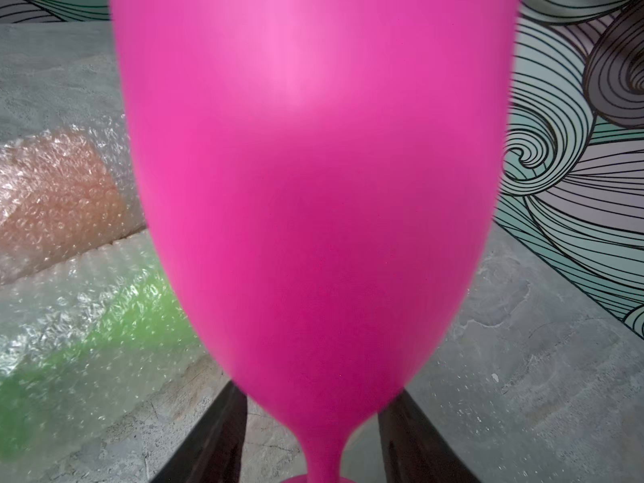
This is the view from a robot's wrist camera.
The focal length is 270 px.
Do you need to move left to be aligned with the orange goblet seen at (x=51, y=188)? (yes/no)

Yes.

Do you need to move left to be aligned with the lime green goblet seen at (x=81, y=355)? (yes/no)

Yes.

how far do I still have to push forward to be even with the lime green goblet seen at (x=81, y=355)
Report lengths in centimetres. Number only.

4.3

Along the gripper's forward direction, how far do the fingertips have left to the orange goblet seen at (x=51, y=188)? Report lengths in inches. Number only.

5.0

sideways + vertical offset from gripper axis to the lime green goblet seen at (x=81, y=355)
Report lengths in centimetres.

left 12.5; down 3.2

